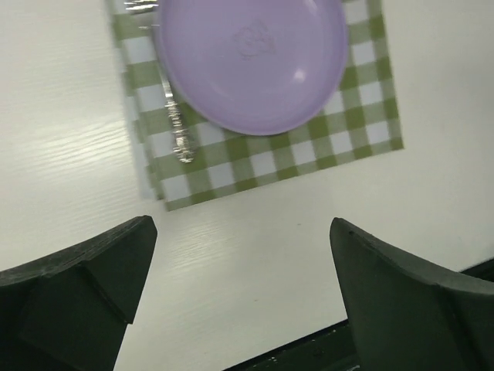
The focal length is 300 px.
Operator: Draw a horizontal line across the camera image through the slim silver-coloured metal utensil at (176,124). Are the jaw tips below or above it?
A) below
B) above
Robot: A)
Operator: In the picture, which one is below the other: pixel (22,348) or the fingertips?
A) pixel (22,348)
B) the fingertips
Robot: A)
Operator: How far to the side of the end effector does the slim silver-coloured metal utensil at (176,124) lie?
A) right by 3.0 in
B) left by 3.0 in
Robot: B)
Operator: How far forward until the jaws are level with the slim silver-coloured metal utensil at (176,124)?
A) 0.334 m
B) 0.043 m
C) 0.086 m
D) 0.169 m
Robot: D)
